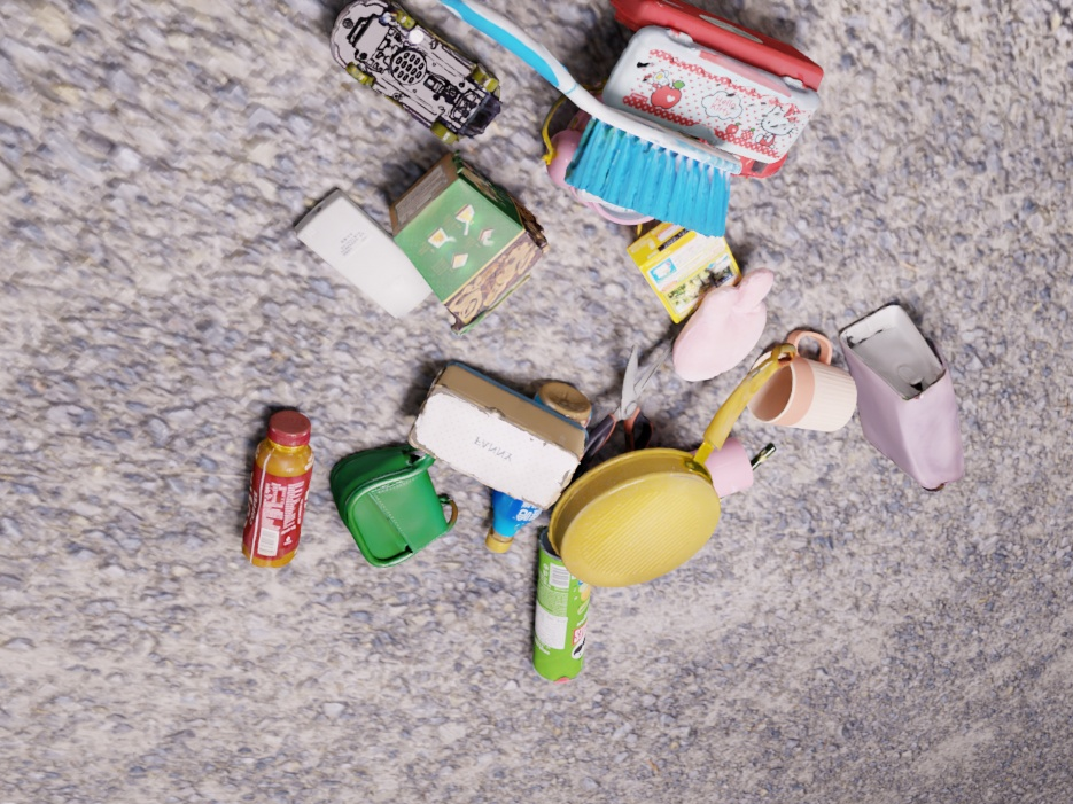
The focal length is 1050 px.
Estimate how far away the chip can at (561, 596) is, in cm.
133.2
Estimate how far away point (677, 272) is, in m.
1.04
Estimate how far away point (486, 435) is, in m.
1.05
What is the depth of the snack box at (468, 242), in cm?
93.7
